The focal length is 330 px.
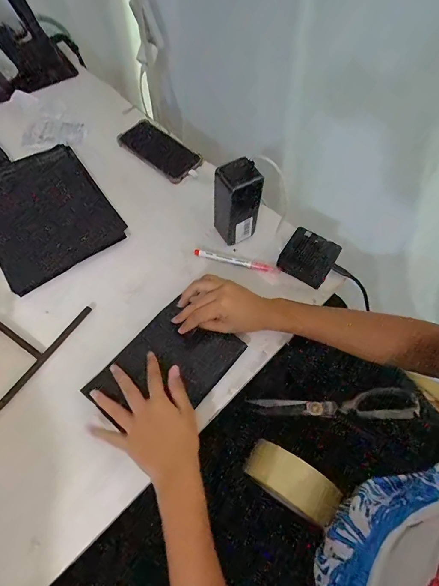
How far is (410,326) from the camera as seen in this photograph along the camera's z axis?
0.397 metres

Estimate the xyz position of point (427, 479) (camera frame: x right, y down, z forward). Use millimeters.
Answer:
(251, 226, 400)

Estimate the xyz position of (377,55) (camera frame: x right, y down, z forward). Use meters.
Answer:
(0.195, -0.294, 0.408)

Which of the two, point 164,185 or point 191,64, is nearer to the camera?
point 164,185

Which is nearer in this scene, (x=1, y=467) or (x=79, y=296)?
(x=1, y=467)

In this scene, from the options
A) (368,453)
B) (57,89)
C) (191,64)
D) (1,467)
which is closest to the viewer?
(1,467)

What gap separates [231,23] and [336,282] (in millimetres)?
601

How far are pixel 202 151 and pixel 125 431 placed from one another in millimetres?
773

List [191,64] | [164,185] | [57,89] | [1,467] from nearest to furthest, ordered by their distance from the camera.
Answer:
[1,467]
[164,185]
[57,89]
[191,64]

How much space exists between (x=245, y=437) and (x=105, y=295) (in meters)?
0.310

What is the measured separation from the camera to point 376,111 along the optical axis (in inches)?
24.30

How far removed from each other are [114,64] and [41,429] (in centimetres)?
98.7

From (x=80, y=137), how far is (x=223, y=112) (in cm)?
44.5

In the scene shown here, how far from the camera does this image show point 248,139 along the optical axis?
0.947 meters

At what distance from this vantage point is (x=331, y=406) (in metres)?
0.484

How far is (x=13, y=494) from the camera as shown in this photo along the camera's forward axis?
0.383 m

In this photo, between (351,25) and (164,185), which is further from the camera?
(164,185)

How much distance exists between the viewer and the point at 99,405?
1.353ft

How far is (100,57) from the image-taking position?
93.3cm

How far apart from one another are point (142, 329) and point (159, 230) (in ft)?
0.594

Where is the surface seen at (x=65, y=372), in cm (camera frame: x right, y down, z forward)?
(-20.7, 10.6, 44.5)

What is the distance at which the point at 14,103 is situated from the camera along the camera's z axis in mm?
702

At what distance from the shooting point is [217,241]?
54.9cm
